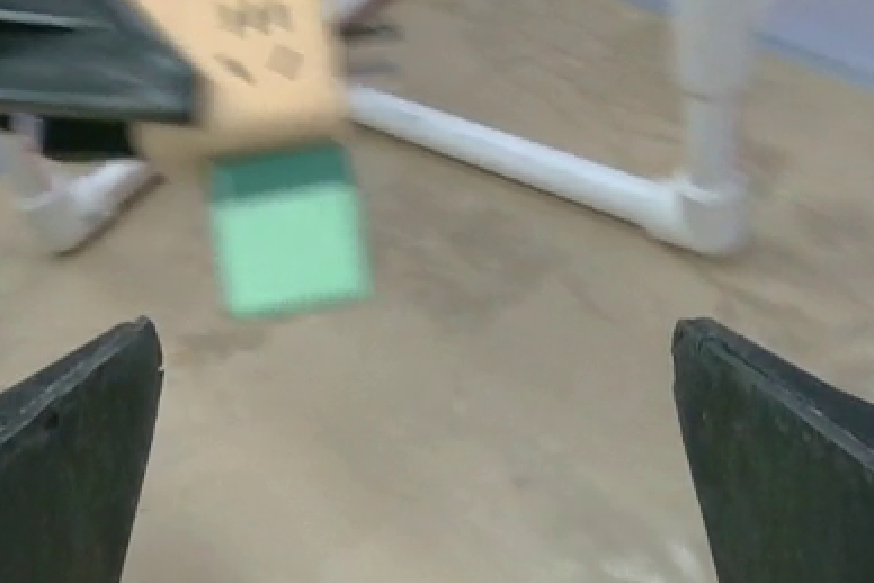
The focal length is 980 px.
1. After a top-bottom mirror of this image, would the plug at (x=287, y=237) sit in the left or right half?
left
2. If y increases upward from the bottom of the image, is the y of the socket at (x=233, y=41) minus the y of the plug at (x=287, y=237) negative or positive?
positive
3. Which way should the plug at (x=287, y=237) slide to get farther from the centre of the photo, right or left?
left
